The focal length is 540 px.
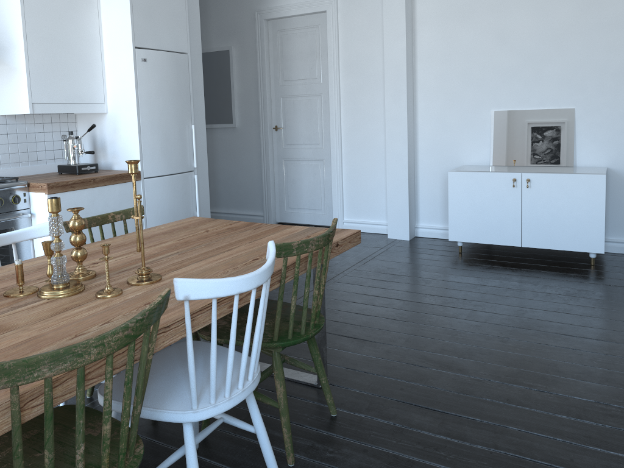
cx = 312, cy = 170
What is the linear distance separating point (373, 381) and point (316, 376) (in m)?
0.27

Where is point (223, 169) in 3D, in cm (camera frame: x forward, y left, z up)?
(658, 109, 1)

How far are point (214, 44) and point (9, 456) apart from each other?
5.61m

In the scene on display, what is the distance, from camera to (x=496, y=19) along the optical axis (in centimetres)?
486

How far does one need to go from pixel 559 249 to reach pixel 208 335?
10.7ft

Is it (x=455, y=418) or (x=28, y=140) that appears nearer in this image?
(x=455, y=418)

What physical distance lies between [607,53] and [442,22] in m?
1.44

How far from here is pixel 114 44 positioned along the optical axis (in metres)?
4.10

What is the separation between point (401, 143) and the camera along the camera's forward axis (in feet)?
17.1

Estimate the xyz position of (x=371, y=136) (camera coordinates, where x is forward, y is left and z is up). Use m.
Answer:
(5.57, -0.62, 0.35)

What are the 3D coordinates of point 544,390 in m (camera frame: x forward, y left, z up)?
(2.38, -1.03, -0.98)

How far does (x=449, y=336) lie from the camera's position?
9.83 feet

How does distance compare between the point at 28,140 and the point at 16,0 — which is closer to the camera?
the point at 16,0

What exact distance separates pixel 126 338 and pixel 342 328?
2.15m

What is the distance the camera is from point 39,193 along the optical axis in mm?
3466

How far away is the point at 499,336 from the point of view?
2963mm

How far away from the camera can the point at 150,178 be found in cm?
417

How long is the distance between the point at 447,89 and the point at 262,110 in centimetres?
213

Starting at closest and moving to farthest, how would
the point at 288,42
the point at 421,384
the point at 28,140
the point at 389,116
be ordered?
the point at 421,384 < the point at 28,140 < the point at 389,116 < the point at 288,42

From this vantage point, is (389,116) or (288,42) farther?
(288,42)

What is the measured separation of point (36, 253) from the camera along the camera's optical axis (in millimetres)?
3549

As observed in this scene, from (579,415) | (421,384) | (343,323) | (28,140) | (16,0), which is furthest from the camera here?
(28,140)

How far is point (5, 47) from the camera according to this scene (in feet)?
12.2
